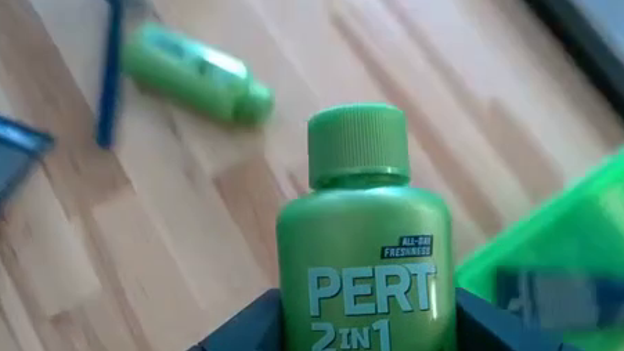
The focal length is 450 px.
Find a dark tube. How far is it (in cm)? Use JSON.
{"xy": [585, 299], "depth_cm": 26.2}
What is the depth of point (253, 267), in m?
0.28
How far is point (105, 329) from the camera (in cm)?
25.9
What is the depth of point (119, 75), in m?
0.30
